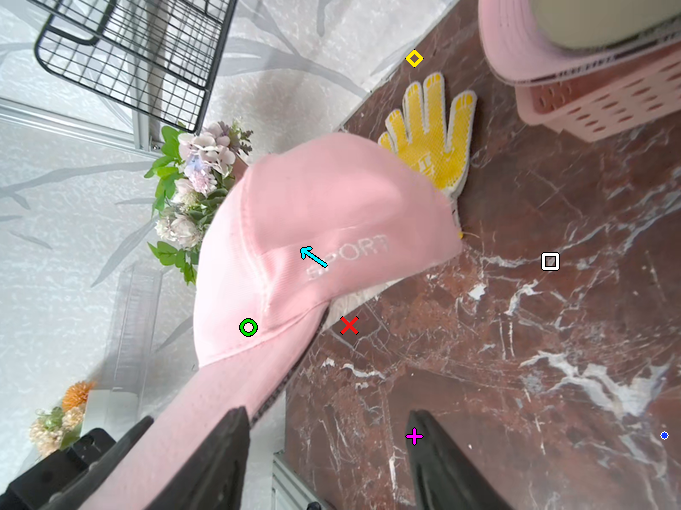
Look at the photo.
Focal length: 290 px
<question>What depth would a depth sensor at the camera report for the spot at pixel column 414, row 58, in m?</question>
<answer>The range from the camera to the spot at pixel column 414, row 58 is 0.461 m.</answer>
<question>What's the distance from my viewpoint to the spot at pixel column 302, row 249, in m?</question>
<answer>The z-distance from the camera to the spot at pixel column 302, row 249 is 0.133 m.</answer>
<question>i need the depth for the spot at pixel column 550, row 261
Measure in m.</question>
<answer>The spot at pixel column 550, row 261 appears at a camera distance of 0.278 m.</answer>
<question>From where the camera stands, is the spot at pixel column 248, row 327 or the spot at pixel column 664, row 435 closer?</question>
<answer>Of the spot at pixel column 664, row 435 and the spot at pixel column 248, row 327, the one nearer the lens is the spot at pixel column 248, row 327.</answer>
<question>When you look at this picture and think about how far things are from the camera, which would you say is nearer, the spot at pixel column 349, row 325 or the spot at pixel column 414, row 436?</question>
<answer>Looking at the spot at pixel column 349, row 325 and the spot at pixel column 414, row 436, what sits nearer the lens is the spot at pixel column 414, row 436.</answer>
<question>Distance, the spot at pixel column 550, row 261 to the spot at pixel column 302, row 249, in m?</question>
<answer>The actual distance between the spot at pixel column 550, row 261 and the spot at pixel column 302, row 249 is close to 0.257 m.</answer>
